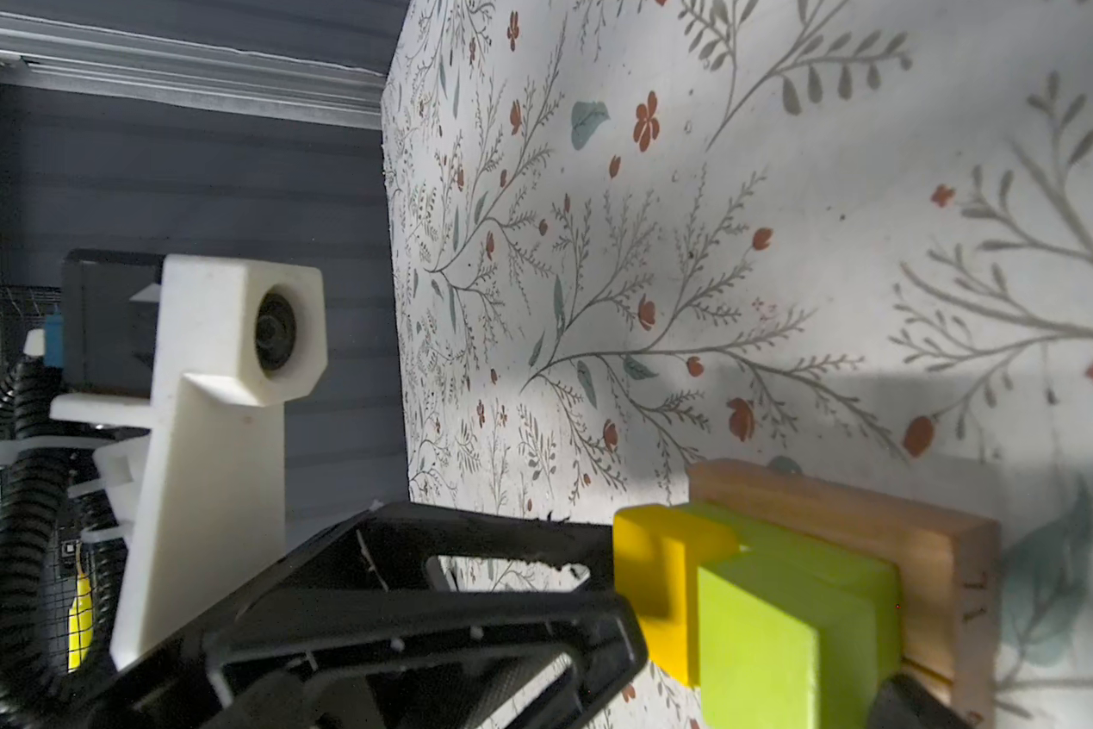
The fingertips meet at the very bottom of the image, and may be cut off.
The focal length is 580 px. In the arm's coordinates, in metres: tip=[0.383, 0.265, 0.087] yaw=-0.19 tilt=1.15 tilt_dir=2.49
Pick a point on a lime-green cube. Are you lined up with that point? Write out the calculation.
Lime-green cube: at (760, 677)
Spot straight below the gripper: (727, 660)
Offset right in the image ~ 0.009 m
Offset up in the image ~ 0.001 m
Image right, in the arm's axes = (cos(yaw), sin(yaw)) = (cos(-0.19), sin(-0.19)) = (0.982, -0.189)
Image up, in the arm's axes = (-sin(yaw), cos(yaw)) = (0.189, 0.982)
Move = offset right * image right + offset up * image up = 0.009 * (0.982, -0.189) + 0.001 * (0.189, 0.982) = (0.009, -0.001) m
New position = tip + move = (0.383, 0.265) + (0.009, -0.001) = (0.392, 0.264) m
Distance to move = sqrt(0.009**2 + (-0.001)**2) = 0.009 m
Lined up (within 0.02 m)? 0.009 < 0.02, so yes
